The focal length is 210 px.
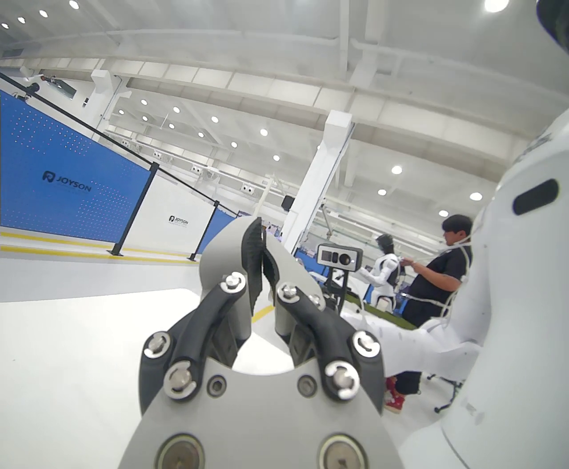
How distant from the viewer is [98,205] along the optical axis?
2.061 meters

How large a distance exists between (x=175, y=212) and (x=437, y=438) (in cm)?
326.3

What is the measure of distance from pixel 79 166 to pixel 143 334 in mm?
2083

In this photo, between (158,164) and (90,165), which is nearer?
(90,165)

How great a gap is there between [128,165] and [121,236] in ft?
2.662

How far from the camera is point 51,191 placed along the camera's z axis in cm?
166.1

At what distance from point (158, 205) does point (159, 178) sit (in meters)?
0.356

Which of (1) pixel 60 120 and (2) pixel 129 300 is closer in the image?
(2) pixel 129 300

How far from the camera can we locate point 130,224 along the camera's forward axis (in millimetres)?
2463

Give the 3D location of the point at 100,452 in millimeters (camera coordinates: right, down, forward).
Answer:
(-204, 261, 224)

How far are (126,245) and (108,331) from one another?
2.542 metres

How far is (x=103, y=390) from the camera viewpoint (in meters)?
0.307

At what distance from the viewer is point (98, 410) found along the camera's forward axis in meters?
0.274

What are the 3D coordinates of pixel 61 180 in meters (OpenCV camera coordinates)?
(-1.765, -0.484, 1.693)

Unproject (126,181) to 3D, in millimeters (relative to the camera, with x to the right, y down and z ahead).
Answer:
(-1526, -591, 2223)

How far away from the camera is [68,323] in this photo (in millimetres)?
393

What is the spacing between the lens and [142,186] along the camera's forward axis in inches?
95.33

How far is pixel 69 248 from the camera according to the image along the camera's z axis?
6.305 ft

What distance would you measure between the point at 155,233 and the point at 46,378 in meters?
2.894

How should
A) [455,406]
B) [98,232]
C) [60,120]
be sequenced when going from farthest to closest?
1. [98,232]
2. [60,120]
3. [455,406]

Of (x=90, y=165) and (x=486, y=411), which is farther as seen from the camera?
(x=90, y=165)

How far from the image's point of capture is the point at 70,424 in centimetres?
23.6

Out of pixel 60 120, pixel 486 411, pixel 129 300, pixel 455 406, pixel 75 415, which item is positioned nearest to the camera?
pixel 486 411
